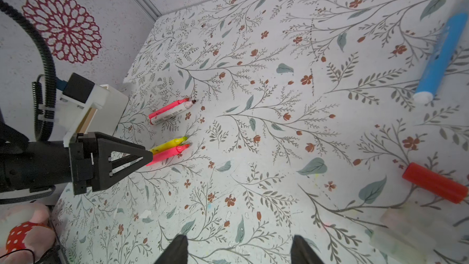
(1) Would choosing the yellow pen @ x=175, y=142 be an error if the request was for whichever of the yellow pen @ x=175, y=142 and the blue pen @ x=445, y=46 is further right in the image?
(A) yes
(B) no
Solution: (A) yes
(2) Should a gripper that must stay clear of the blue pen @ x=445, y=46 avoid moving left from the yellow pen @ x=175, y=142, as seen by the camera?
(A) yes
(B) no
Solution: (B) no
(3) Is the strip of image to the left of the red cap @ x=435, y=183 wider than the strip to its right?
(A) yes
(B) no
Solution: (A) yes
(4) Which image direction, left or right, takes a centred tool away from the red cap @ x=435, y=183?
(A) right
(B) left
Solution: (B) left
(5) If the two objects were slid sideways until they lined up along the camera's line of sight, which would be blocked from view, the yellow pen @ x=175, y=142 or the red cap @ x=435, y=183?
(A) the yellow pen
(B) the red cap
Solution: (A) the yellow pen
